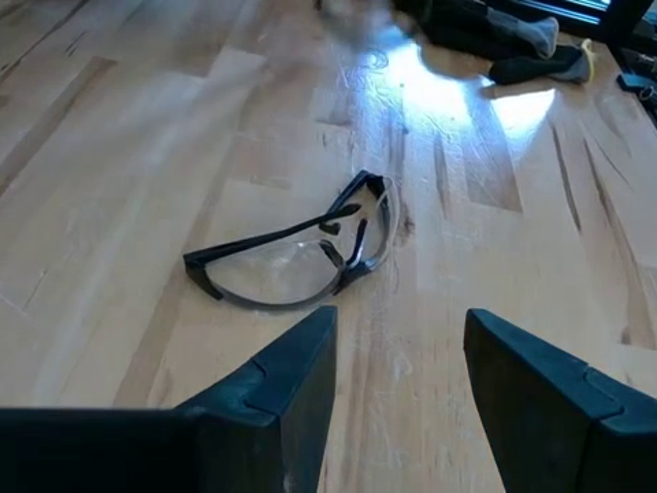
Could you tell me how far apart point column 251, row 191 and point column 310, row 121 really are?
9 cm or so.
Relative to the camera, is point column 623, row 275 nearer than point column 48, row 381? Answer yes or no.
no
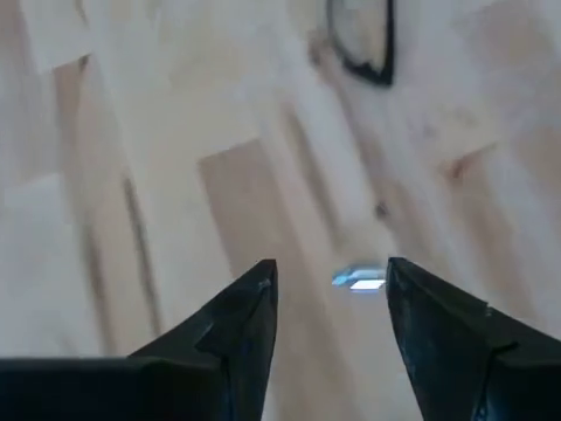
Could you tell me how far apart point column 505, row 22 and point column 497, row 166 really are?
9 cm or so.
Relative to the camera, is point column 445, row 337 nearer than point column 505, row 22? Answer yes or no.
yes
